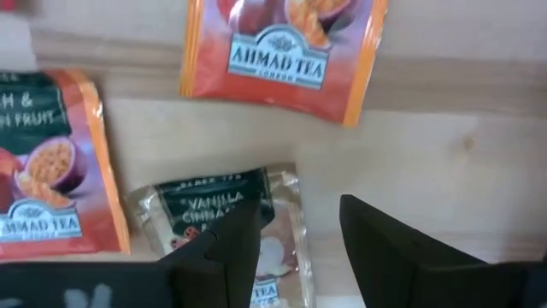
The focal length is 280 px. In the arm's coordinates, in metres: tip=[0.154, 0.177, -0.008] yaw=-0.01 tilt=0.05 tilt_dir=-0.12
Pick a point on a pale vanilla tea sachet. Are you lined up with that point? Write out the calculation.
Pale vanilla tea sachet: at (285, 224)
Spot straight below the gripper: (300, 197)
Gap right in the picture ≈ -0.006 m
Gap up in the picture ≈ -0.012 m
Picture right, in the arm's axes = (cos(yaw), sin(yaw)) = (cos(-0.01), sin(-0.01)) = (1.000, -0.010)
Picture up, in the arm's axes = (-sin(yaw), cos(yaw)) = (0.010, 1.000)
Move = gap right × picture right + gap up × picture up = -0.006 × (1.000, -0.010) + (-0.012) × (0.010, 1.000) = (-0.006, -0.012) m
New position = tip + move = (0.154, 0.177) + (-0.006, -0.012) = (0.148, 0.165) m
Distance to move = √((-0.006)² + (-0.012)²) = 0.013 m
Lined up (within 0.02 m)? 0.013 < 0.02, so yes
